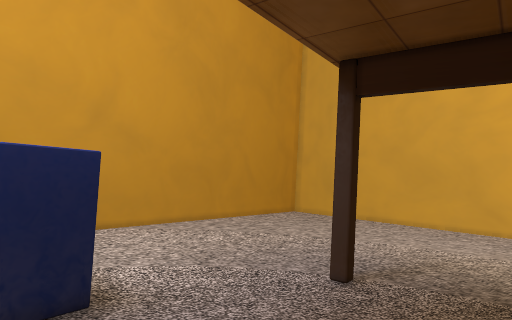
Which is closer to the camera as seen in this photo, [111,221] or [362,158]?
[111,221]

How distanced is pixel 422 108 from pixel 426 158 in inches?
14.88

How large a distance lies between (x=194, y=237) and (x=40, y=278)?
981 mm

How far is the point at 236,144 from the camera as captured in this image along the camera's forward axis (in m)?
2.52

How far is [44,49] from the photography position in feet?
4.91

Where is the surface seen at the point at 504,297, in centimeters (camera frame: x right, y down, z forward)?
(72.5, 40.1, 99.4)

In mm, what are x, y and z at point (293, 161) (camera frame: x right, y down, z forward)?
(346, 14, 3147)

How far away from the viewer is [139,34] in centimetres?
186.5

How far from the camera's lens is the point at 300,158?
10.418 ft

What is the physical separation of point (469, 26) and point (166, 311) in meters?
0.97

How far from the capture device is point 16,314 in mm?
646

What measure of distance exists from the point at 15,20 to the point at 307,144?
2311 mm

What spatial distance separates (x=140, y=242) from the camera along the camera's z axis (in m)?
1.46

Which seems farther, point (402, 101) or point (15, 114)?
point (402, 101)

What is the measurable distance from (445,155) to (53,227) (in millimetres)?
2495

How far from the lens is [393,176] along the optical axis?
2.65 meters

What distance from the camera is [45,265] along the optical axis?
684 millimetres

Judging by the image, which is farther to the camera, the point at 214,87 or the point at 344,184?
the point at 214,87

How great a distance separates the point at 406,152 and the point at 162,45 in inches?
75.03

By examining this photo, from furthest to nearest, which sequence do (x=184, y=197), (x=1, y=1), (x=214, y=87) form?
(x=214, y=87) > (x=184, y=197) > (x=1, y=1)

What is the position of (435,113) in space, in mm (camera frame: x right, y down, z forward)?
(1318, -341, 2503)

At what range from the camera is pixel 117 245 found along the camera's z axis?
138.0 centimetres

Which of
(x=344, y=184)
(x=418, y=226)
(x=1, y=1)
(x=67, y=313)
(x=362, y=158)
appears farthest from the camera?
(x=362, y=158)
